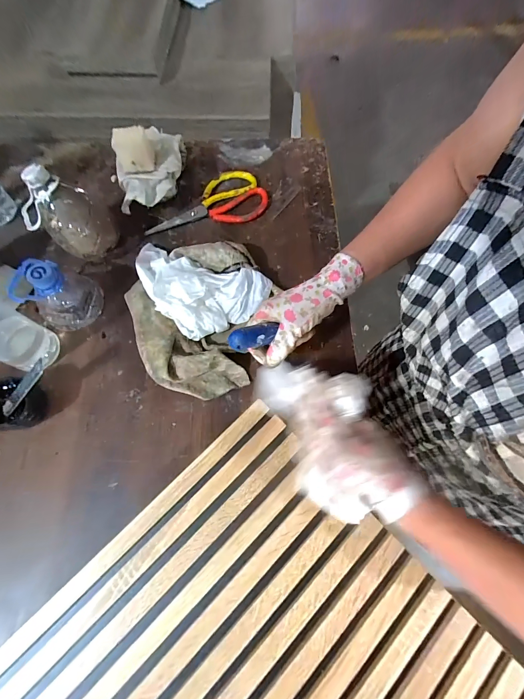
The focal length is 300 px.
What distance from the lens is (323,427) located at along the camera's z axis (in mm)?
319

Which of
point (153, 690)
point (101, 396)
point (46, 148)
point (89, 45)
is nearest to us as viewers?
point (153, 690)

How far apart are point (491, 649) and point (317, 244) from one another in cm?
53.0

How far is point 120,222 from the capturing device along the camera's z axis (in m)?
0.49

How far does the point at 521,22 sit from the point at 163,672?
2.85m

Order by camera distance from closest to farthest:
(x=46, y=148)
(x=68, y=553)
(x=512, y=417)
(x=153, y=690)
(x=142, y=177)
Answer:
(x=512, y=417) → (x=153, y=690) → (x=68, y=553) → (x=142, y=177) → (x=46, y=148)

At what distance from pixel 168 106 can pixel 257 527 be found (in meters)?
0.99

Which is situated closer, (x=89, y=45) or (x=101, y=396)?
(x=101, y=396)

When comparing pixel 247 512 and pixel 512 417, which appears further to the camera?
pixel 247 512

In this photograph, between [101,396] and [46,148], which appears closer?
[101,396]

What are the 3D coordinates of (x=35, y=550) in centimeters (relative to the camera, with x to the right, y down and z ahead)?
(-25.6, 22.8, 34.5)

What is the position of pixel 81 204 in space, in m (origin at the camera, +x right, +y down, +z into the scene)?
(-0.248, -0.199, 0.418)

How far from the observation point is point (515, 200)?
0.588 ft

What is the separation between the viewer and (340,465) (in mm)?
309

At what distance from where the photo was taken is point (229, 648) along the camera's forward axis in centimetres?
30.7

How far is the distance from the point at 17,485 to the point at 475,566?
19.26 inches

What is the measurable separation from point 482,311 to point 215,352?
0.929 ft

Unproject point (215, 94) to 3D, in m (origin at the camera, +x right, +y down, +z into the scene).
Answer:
(-0.117, -0.646, 0.772)

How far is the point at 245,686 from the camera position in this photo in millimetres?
297

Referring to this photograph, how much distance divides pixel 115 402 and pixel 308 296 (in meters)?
0.29

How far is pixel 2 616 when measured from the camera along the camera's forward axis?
322 mm

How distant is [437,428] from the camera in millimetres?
344

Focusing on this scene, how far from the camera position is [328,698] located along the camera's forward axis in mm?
295
